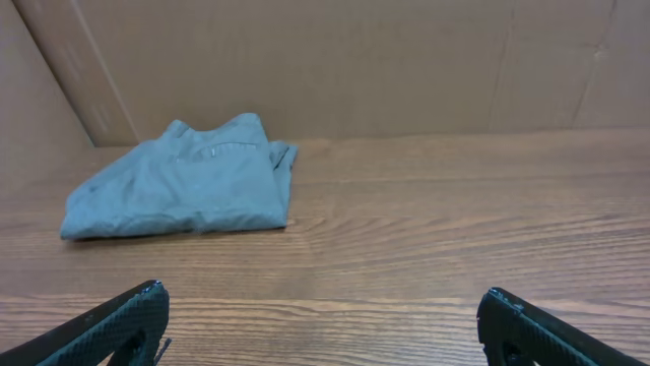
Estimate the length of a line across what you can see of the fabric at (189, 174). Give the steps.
Real span ≈ 27.8 cm
Edges: (89, 180), (290, 169)
Span in pixels = √((290 - 89)² + (180 - 169)²) = 201 px
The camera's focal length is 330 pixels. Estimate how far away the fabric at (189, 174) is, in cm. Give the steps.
Depth = focal length × real span / span in pixels = 330 × 27.8 / 201 = 45.6 cm
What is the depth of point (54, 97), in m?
0.59
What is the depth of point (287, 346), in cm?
26.3
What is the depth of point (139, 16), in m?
0.52
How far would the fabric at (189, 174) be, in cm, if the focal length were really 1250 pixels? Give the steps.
Depth = focal length × real span / span in pixels = 1250 × 27.8 / 201 = 172.9 cm
